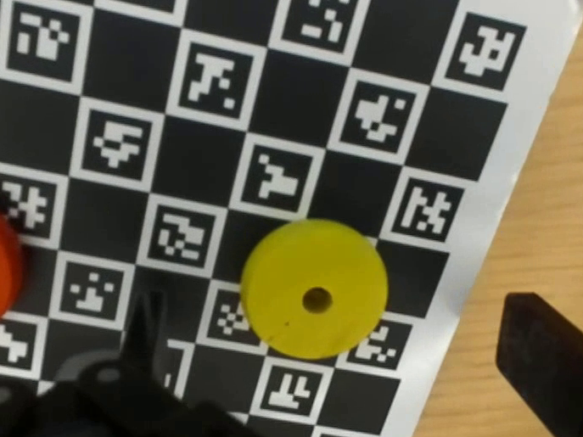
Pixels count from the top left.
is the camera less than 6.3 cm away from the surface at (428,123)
Nope

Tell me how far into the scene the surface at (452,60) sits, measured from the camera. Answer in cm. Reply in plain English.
Close to 15.1 cm.

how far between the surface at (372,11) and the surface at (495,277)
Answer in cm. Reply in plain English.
approx 9.0 cm

